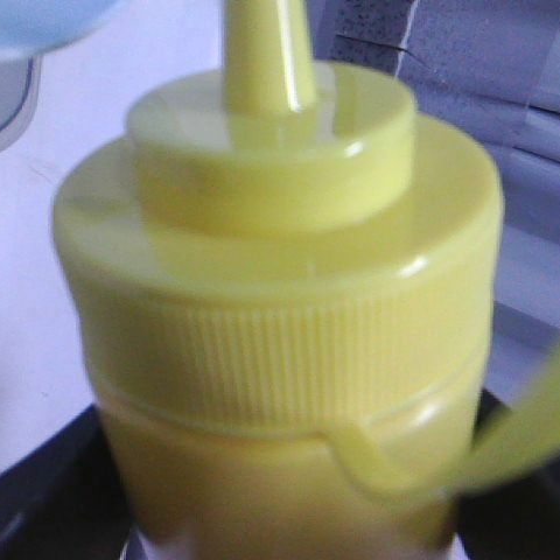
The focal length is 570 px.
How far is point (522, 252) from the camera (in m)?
0.904
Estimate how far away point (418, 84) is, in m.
0.331
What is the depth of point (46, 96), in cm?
22.2
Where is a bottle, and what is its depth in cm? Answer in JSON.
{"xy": [278, 251], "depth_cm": 6.6}
